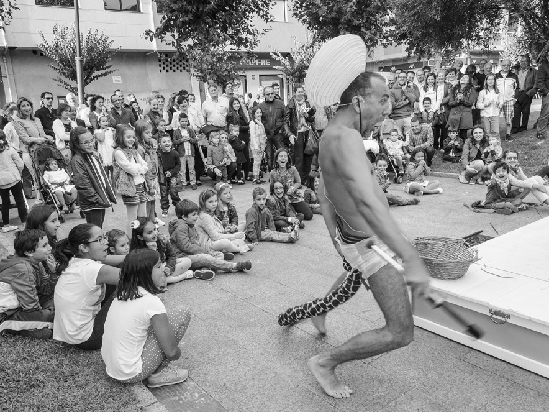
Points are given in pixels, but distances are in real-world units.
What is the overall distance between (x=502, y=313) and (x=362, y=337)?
1.11 meters

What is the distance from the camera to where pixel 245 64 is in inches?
965

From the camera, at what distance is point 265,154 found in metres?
10.9

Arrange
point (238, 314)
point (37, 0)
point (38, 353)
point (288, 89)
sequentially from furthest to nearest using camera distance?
point (288, 89) > point (37, 0) > point (238, 314) > point (38, 353)

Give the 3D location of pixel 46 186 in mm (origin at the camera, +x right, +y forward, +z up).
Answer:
(-3725, 7654, 324)

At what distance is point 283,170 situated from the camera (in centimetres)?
770

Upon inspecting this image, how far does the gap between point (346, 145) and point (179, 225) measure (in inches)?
131

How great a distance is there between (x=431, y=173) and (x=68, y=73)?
539 inches

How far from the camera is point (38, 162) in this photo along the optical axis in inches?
306

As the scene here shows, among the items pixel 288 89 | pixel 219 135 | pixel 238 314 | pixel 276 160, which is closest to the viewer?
pixel 238 314

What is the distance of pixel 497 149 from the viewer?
956 centimetres

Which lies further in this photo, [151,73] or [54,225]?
[151,73]

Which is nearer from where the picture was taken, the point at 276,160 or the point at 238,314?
the point at 238,314

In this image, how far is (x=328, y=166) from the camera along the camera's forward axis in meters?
2.58

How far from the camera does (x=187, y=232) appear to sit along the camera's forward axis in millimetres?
5388

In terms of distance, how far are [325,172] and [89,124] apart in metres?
7.85

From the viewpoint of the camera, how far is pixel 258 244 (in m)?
6.21

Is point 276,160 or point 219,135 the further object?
point 219,135

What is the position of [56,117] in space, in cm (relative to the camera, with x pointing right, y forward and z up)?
(-433, 934, 175)

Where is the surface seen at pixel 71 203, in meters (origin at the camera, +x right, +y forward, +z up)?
(-3.45, 7.99, 0.04)

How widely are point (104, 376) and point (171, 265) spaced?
184 centimetres

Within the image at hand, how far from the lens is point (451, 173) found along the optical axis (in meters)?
9.91

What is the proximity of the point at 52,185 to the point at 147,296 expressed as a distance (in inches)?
221
